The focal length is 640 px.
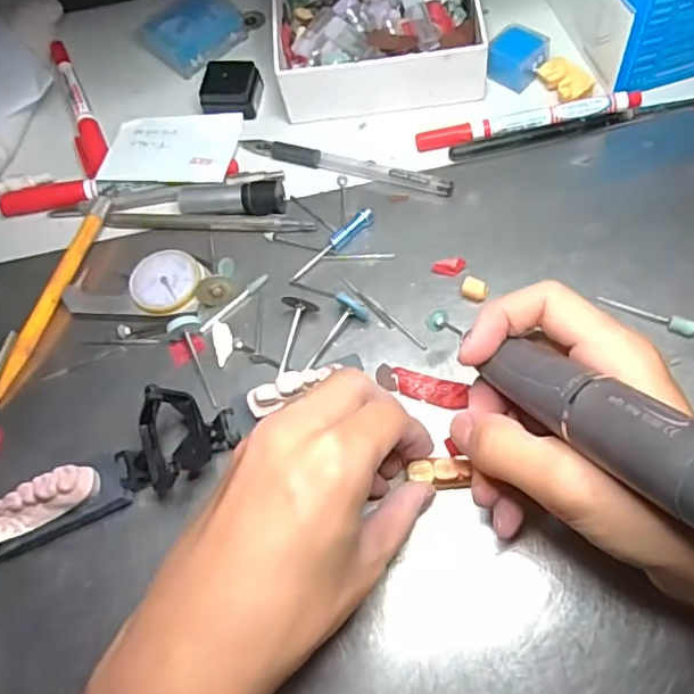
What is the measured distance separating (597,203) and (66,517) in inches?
12.18

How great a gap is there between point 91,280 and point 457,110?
0.238 meters

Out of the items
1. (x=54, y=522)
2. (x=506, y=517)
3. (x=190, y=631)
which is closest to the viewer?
(x=190, y=631)

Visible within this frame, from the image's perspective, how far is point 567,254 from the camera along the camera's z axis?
335 millimetres

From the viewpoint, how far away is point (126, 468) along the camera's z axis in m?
0.303

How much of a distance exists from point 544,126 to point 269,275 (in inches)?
7.26

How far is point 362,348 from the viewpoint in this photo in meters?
0.327

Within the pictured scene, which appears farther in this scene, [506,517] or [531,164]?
[531,164]

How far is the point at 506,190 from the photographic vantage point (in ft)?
1.178

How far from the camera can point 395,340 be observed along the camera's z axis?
1.074 ft

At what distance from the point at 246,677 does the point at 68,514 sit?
5.57 inches

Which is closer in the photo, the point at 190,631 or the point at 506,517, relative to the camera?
the point at 190,631

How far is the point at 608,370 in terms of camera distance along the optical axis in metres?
0.218

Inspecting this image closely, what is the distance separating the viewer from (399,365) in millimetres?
319

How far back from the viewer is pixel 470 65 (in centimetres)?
37.5

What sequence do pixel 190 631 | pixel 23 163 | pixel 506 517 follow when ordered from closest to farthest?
pixel 190 631
pixel 506 517
pixel 23 163

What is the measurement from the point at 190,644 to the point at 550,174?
29.6cm

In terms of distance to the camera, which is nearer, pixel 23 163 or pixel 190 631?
pixel 190 631

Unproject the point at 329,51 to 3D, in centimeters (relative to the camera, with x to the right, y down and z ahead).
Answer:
(-1.1, -18.4, 40.0)

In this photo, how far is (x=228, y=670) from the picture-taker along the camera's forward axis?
19.1 cm

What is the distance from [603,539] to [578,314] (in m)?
0.079

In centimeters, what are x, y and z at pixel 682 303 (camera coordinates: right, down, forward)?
(16.9, -2.2, 31.2)

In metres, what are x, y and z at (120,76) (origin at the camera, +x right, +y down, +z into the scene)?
(-0.156, -0.187, 0.457)
